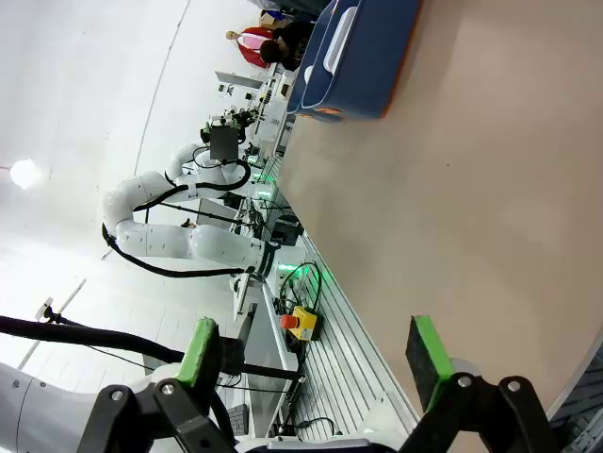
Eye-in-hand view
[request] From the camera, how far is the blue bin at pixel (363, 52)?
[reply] ~17.2 inches
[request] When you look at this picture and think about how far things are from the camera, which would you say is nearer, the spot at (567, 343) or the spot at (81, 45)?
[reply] the spot at (567, 343)
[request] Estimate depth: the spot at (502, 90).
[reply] ~9.9 inches
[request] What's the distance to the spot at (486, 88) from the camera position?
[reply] ~10.7 inches
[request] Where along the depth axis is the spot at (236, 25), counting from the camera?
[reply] ~188.8 inches
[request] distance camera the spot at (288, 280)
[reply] ~44.6 inches
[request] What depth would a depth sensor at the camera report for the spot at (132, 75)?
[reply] ~177.6 inches
